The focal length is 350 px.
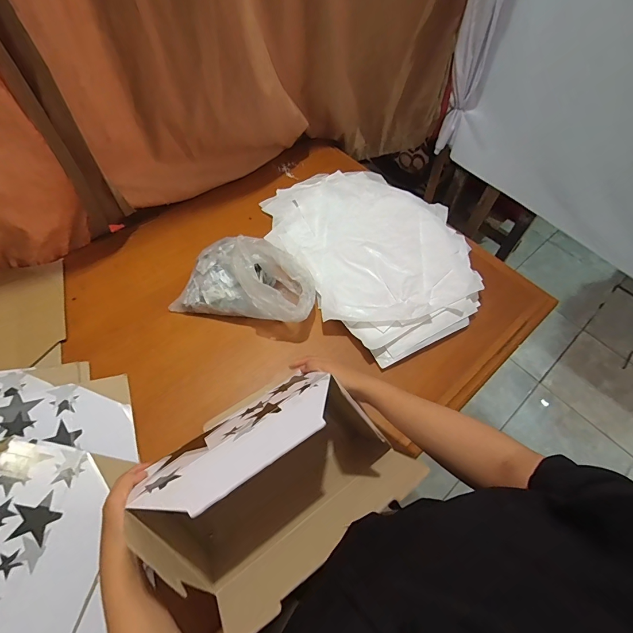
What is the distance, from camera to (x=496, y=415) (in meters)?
1.417

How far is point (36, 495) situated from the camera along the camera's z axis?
0.489 metres

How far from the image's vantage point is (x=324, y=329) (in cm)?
69.2

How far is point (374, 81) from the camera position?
95.6 cm

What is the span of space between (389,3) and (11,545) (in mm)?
1210

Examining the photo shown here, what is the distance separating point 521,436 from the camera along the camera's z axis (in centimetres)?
141.7

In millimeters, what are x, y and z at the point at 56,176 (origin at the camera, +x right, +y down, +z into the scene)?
(-479, -259, 652)

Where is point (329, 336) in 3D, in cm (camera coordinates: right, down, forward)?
(2.5, 3.9, 68.9)

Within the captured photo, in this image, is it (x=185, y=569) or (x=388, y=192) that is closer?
(x=185, y=569)

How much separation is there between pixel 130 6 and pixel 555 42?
908 millimetres

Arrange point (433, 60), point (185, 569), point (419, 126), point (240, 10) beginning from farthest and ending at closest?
point (419, 126) → point (433, 60) → point (240, 10) → point (185, 569)

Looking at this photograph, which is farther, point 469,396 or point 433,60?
point 433,60

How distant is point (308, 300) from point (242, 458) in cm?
35.4

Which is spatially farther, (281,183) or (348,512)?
(281,183)

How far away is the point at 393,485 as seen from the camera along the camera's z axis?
43.7cm

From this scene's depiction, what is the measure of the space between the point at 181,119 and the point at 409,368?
67.0 cm

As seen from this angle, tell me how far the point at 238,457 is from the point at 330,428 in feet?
0.776

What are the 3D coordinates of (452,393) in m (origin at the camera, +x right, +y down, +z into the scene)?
(0.249, 0.141, 0.647)

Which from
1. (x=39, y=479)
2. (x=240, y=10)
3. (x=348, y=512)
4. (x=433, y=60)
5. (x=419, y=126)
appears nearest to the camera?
(x=348, y=512)

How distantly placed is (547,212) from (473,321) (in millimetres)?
564

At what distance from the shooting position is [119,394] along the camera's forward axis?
61.1 cm

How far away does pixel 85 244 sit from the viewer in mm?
802

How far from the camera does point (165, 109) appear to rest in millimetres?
696
